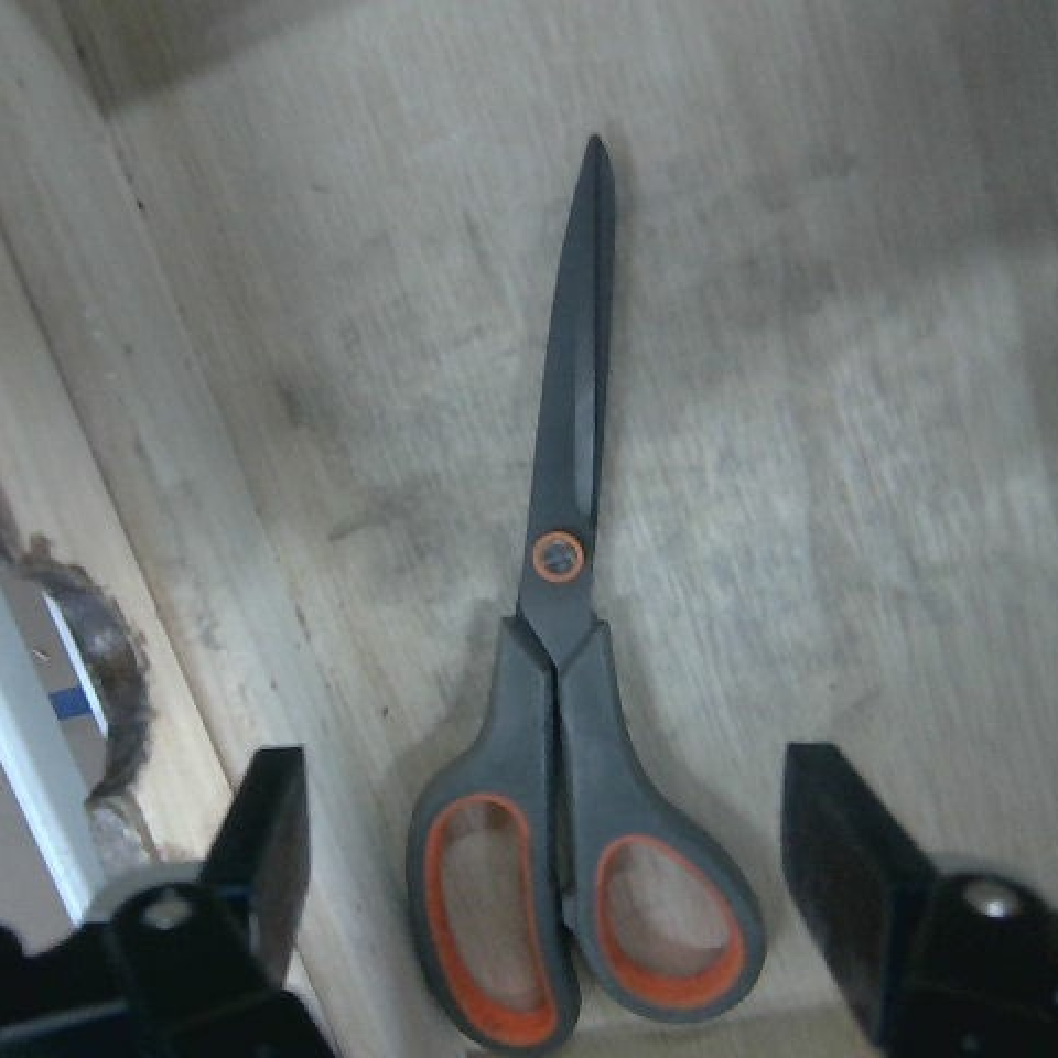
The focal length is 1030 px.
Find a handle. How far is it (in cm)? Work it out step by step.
Position in the image: (483, 891)
Edge pixels: (408, 845), (551, 834)
Size in pixels = sqrt((551 - 408)**2 + (845 - 834)**2) = 143 px
Actual size ~ 3.3 cm
Distance = focal length * actual size / size in pixels = 1030 * 3.3 / 143 = 23.8 cm
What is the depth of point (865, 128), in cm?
18.9
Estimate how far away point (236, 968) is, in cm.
9.3
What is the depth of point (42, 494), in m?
0.17
